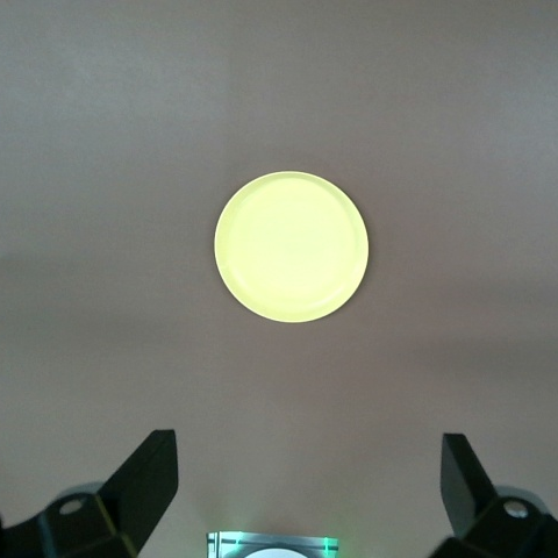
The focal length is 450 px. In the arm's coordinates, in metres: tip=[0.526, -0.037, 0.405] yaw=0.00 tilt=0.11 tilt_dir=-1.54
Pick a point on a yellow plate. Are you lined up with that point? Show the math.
Yellow plate: at (290, 238)
Spot straight below the gripper: (330, 256)
Error right in the image ≈ -0.048 m
Error up in the image ≈ 0.023 m
Image right, in the arm's axes = (cos(yaw), sin(yaw)) = (cos(0.00), sin(0.00)) = (1.000, 0.000)
Image up, in the arm's axes = (-sin(yaw), cos(yaw)) = (0.000, 1.000)
Move = error right × image right + error up × image up = -0.048 × (1.000, 0.000) + 0.023 × (0.000, 1.000) = (-0.048, 0.023) m
New position = tip + move = (0.526, -0.037) + (-0.048, 0.023) = (0.478, -0.014) m
Distance to move = √((-0.048)² + 0.023²) = 0.053 m
Lined up (within 0.02 m)? 0.053 ≥ 0.02, so no
